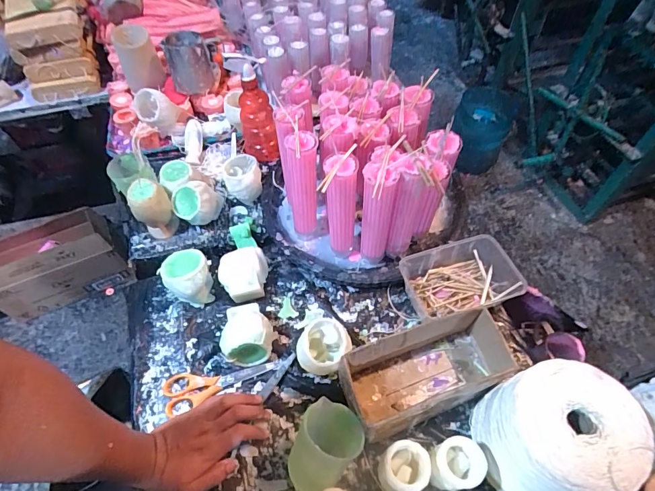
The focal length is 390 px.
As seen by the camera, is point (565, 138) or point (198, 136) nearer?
point (198, 136)

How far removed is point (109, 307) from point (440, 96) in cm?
194.3

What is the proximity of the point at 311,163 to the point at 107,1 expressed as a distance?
95.6 centimetres

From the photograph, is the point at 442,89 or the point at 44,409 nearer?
the point at 44,409

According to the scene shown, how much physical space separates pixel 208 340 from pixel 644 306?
155.0cm

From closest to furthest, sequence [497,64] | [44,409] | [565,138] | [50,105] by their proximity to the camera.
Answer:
[44,409] < [50,105] < [565,138] < [497,64]

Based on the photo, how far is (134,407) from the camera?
572mm

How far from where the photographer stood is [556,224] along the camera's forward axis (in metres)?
1.616

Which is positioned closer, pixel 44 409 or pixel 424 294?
pixel 44 409

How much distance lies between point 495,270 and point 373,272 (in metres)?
0.198

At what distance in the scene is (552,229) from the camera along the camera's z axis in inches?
63.29

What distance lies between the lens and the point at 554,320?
106.2 centimetres

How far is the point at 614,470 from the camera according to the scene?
357 millimetres

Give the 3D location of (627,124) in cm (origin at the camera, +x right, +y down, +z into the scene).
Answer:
(111.9, -45.0, 145.7)

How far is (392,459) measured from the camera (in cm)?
45.2

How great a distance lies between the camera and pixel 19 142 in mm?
1723

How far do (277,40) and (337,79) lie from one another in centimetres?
27.1

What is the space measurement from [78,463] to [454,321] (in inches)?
18.11

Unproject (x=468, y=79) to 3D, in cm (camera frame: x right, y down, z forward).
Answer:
(74.4, -87.6, 206.7)

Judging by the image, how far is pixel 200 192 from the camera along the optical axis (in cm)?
68.8

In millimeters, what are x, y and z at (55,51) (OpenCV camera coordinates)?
(-668, -476, 960)

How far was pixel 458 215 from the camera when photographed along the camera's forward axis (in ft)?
2.430

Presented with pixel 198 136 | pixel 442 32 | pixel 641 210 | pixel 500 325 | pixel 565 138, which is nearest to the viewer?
pixel 500 325
